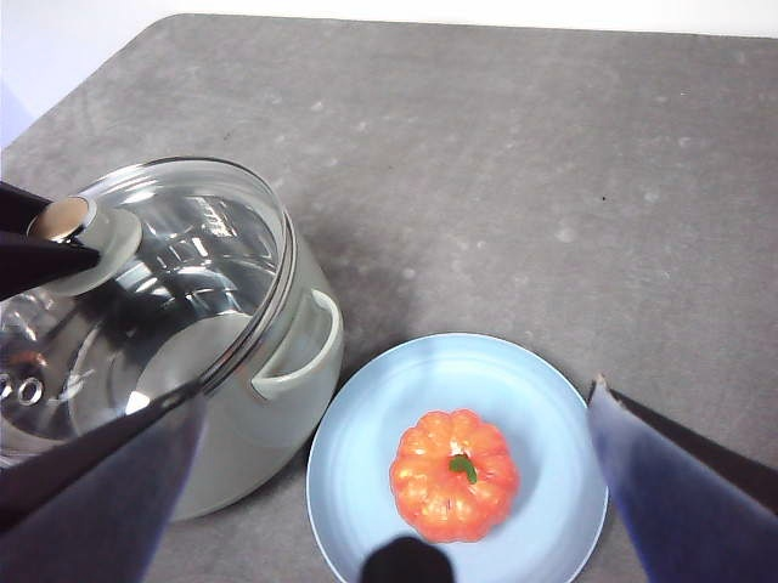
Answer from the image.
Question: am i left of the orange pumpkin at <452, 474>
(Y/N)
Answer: Y

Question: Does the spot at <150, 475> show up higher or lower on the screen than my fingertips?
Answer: The spot at <150, 475> is lower in the picture.

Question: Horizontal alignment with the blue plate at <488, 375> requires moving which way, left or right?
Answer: Pretty sure it's right.

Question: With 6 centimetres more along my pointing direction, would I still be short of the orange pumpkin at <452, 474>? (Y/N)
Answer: Y

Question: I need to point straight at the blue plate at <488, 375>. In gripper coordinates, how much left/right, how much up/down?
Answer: Aligning the claw with the blue plate at <488, 375> in the gripper's own frame takes 2.7 inches to the right and 5.5 inches down.

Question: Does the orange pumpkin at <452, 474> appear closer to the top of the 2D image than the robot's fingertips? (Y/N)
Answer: N.

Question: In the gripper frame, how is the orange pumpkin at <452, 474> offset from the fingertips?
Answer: The gripper should go 1.3 inches to the right, 5.8 inches down and 5.9 inches forward.

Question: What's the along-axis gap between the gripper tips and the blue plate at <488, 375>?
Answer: Something like 9.8 inches.

